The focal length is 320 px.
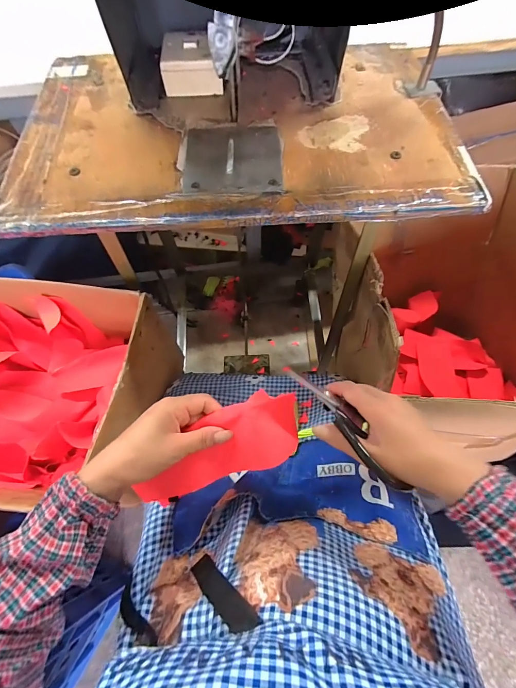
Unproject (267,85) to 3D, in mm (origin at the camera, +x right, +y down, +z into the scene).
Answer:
(14, -405, 495)

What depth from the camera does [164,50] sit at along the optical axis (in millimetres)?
470

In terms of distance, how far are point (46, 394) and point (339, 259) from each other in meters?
0.681

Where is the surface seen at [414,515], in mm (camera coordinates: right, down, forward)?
(209, 230, 423)

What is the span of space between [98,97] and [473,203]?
565 millimetres

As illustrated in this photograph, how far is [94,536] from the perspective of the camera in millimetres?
298

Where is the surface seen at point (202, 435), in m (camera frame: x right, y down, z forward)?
(-0.057, 0.095, 0.328)

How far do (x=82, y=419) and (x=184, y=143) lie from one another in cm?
52.6

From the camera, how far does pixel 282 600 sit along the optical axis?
28.3 centimetres

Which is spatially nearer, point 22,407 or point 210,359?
point 22,407

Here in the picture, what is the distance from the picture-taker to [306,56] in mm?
520

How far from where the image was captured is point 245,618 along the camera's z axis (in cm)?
28.0

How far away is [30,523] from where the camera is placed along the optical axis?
10.99 inches

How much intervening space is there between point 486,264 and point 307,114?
0.608m

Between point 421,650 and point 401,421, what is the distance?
18.9cm

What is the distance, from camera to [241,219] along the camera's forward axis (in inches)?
15.07

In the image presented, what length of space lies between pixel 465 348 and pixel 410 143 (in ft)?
1.890

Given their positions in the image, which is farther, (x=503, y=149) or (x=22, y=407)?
(x=503, y=149)

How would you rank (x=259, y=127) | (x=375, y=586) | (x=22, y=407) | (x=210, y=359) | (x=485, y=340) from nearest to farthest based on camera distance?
(x=375, y=586)
(x=259, y=127)
(x=22, y=407)
(x=485, y=340)
(x=210, y=359)

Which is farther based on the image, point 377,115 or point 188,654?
point 377,115

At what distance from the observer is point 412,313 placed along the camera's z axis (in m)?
0.907

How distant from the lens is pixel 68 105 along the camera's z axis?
1.567 ft

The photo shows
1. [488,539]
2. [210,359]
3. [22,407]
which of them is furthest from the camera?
[210,359]
